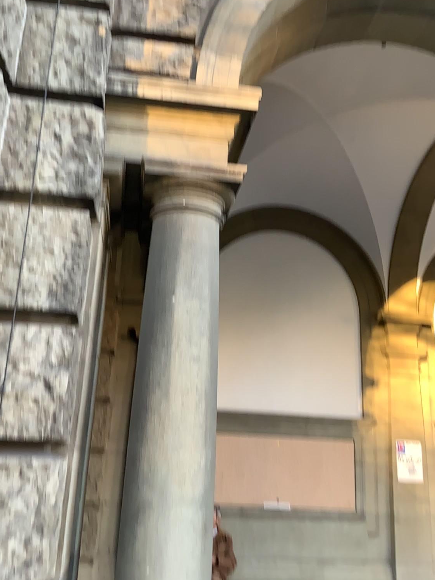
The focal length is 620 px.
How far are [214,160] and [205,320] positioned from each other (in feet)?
2.69

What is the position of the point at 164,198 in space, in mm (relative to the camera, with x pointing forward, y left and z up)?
(2985, 255, 444)

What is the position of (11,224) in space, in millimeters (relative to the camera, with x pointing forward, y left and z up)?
(2567, 862, 273)

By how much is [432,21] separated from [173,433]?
3.50 metres

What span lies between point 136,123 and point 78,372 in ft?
4.15

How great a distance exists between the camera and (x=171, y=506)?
8.61 feet

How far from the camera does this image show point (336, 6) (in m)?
4.24

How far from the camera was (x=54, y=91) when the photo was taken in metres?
2.75

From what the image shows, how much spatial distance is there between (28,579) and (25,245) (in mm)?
1263

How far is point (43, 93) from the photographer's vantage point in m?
2.72

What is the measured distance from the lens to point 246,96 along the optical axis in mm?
3062

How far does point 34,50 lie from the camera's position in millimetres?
2800

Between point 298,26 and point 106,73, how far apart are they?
1.83m

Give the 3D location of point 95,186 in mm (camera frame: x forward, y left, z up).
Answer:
(2731, 543, 458)

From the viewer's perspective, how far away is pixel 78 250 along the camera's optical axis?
8.81 ft

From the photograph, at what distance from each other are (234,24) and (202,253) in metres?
1.30

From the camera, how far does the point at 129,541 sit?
2.63 metres

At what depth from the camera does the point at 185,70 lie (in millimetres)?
3091
